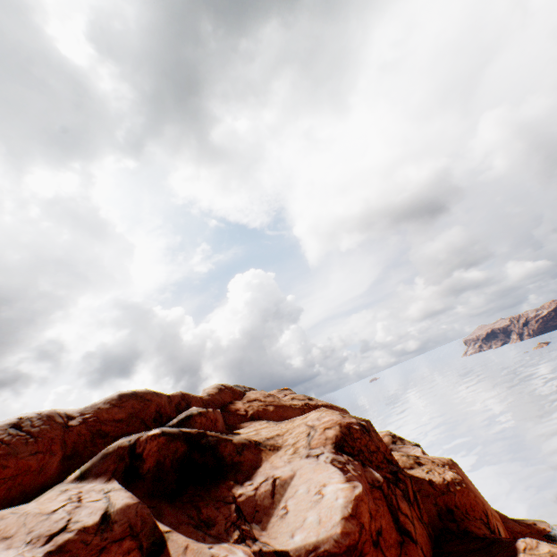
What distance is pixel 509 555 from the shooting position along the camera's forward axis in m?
14.3

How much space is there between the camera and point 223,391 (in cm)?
3424

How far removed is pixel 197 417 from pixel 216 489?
7.63 meters

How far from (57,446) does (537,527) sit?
177ft

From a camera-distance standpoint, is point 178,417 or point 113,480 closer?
point 113,480

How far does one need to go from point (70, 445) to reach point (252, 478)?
12867 millimetres

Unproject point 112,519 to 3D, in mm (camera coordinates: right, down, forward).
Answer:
(-7265, 10670, 12324)

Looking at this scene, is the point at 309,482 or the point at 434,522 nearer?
the point at 309,482

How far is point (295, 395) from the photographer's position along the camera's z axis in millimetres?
41053

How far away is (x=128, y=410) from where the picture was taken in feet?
74.6

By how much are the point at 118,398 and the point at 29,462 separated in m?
6.50

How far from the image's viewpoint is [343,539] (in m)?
12.2

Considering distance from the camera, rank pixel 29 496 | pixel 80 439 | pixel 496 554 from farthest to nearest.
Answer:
pixel 80 439 → pixel 29 496 → pixel 496 554

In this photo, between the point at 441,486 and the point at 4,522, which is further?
the point at 441,486

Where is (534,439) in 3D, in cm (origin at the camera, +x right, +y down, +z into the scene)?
(5281, 3419, 5943)

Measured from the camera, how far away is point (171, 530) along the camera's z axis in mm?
13025

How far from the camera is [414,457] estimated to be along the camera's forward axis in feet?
94.4

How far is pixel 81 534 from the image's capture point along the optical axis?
1147 cm

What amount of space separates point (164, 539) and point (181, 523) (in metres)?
1.35

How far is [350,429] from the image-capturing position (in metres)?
21.1

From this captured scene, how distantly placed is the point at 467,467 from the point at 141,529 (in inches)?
2840

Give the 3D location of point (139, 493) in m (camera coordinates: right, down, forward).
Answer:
(-7.75, 12.12, 15.68)

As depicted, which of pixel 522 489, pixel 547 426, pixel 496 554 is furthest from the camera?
pixel 547 426
